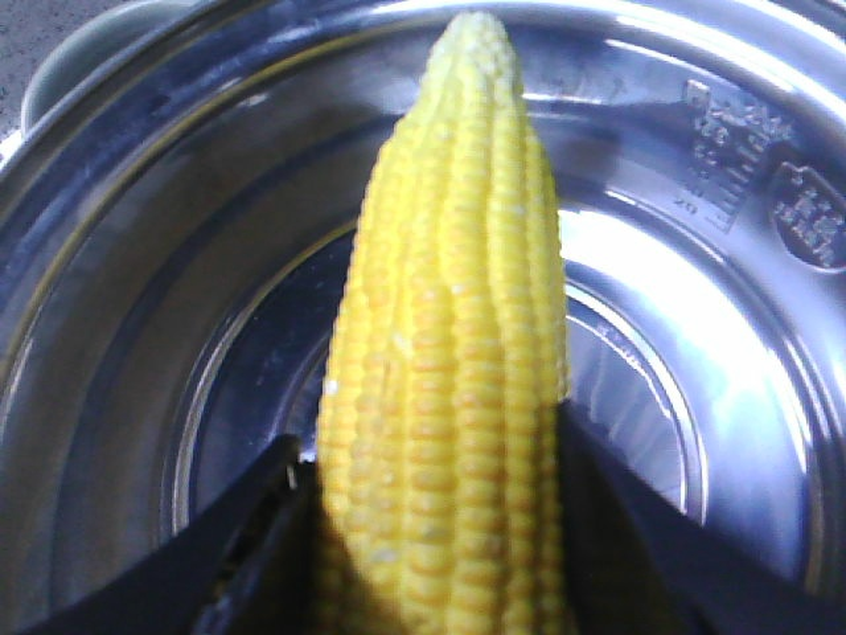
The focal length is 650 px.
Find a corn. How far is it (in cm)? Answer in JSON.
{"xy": [444, 386], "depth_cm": 9.3}
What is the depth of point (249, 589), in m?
0.070
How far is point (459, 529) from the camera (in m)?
0.084
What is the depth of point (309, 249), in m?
0.209
